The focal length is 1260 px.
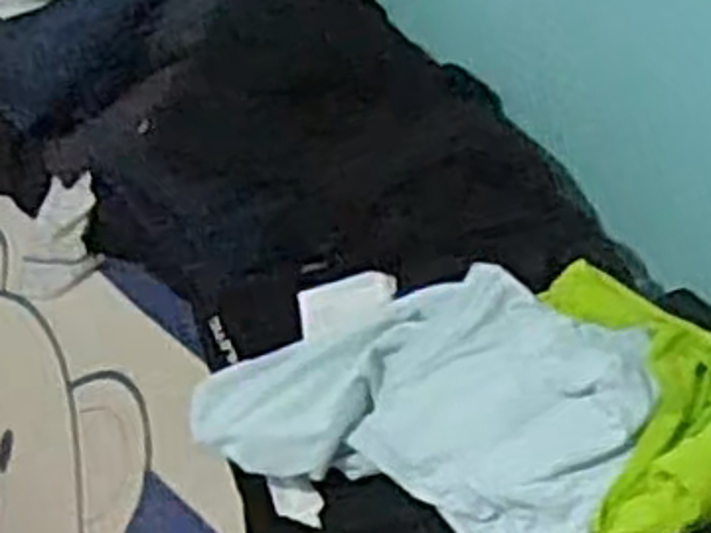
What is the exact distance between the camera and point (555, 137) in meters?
0.93

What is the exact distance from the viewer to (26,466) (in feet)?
3.87

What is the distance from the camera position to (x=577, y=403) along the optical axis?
2.258 feet

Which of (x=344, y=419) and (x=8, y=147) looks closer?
(x=344, y=419)

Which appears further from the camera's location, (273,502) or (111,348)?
(111,348)

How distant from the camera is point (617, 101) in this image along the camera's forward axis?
0.90 meters

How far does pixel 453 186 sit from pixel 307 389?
181 mm

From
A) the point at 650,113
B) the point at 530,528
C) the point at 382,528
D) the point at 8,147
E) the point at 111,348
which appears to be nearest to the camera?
the point at 530,528

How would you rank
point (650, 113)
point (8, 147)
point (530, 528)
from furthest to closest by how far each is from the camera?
point (8, 147) → point (650, 113) → point (530, 528)

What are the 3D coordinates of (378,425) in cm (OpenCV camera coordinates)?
(1.3, 9.5, 76.2)

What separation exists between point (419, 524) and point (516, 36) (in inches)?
15.98

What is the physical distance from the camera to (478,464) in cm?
70.7

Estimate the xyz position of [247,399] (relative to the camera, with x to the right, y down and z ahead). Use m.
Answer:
(-0.070, 0.086, 0.816)

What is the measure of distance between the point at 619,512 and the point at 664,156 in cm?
30.8

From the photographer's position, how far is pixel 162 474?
102.7cm

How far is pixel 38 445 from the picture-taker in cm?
115.7

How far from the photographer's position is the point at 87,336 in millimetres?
1133

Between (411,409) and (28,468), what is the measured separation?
1.821 ft

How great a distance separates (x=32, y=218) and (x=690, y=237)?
26.14 inches

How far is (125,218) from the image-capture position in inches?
42.58

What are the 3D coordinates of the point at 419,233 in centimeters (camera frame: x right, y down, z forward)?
(4.4, -2.2, 86.6)

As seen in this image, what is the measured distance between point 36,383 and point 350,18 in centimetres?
44.6

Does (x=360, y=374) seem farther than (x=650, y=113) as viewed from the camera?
No
